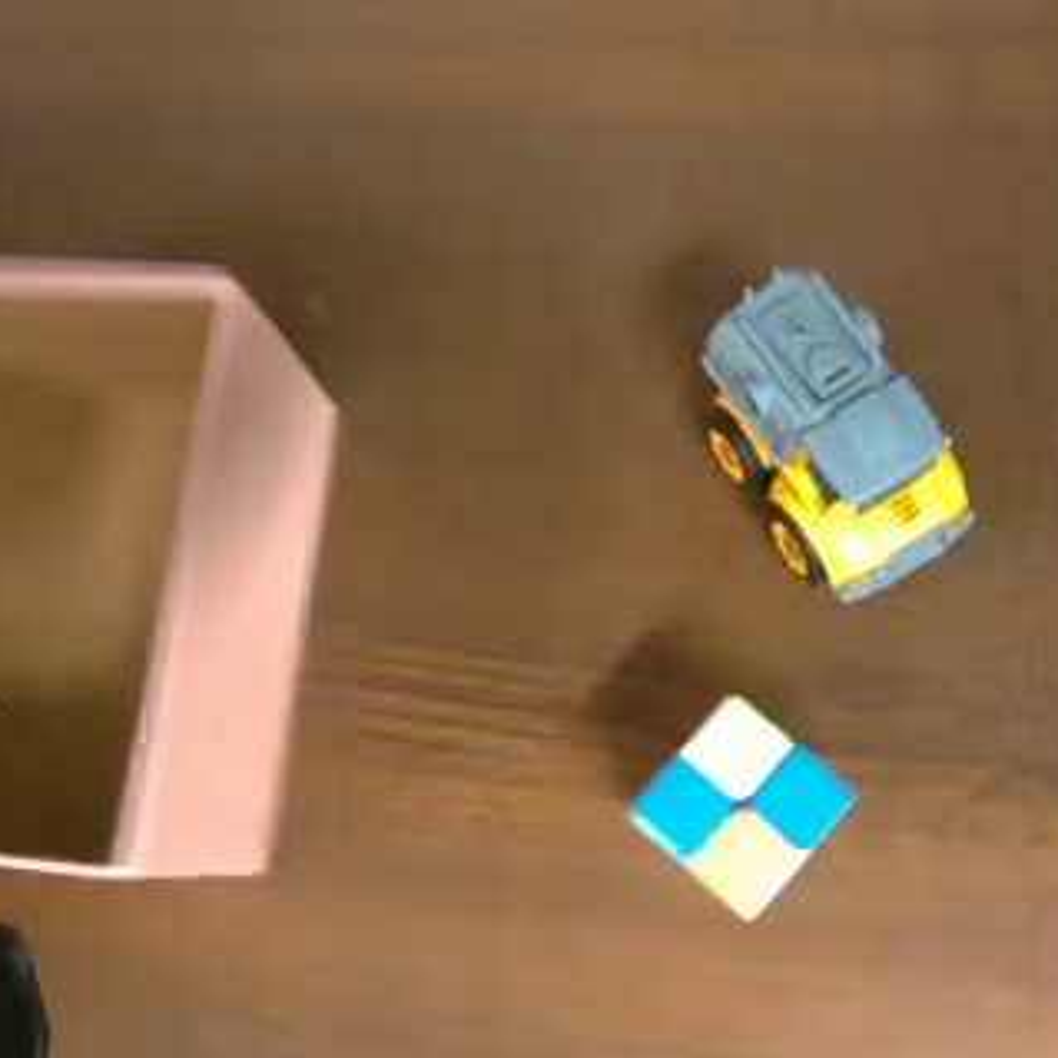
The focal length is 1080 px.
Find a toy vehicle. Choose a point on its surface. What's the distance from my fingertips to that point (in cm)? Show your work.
Where the fingertips would meet: at (558, 988), depth: about 9.5 cm
Toy vehicle: at (824, 429), depth: about 34.4 cm
Ahead = object depth - fingertip depth = 34.4 - 9.5 = 24.9 cm
Right of the fingertips: about 8.4 cm
Down from the fingertips: about -8.7 cm
Straight-line distance = sqrt(ahead^2 + right^2 + down^2) = sqrt(24.9^2 + 8.4^2 + (-8.7)^2) = 27.7 cm
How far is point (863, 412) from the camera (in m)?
0.344
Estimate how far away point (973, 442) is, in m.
0.409
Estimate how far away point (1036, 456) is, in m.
0.405
